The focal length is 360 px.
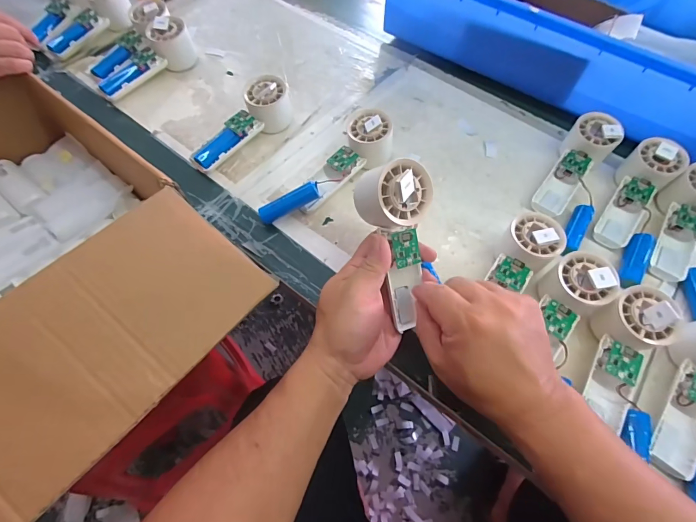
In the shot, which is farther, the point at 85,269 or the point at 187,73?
the point at 187,73

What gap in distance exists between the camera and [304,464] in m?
0.299

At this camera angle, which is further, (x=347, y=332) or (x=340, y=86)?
(x=340, y=86)

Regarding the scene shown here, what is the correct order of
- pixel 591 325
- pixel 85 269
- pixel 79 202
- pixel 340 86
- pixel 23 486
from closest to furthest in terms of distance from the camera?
1. pixel 23 486
2. pixel 85 269
3. pixel 591 325
4. pixel 79 202
5. pixel 340 86

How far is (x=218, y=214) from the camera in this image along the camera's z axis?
0.437m

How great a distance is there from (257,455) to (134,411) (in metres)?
0.101

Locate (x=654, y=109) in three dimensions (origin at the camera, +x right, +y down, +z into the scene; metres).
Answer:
(0.403, -0.200, 0.479)

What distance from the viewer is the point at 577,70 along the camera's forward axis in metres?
0.497

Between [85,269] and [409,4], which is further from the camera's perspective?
[409,4]

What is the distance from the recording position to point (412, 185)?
1.021ft

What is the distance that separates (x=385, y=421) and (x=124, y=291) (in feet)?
2.769

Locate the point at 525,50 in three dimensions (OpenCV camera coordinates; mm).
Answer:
(257, -304, 525)

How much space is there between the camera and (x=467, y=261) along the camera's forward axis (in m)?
0.422

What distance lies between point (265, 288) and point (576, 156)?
41.8cm

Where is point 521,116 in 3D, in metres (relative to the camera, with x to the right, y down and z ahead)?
(0.262, -0.219, 0.551)

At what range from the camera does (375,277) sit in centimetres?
31.5

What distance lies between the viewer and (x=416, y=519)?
88.6cm

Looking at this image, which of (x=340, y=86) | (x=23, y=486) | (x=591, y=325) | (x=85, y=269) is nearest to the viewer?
(x=23, y=486)

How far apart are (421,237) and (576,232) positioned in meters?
0.179

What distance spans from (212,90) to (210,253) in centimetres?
32.9

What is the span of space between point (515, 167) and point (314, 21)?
0.428m

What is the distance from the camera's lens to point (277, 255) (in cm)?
42.0

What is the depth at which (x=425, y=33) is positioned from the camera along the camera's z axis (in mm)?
592
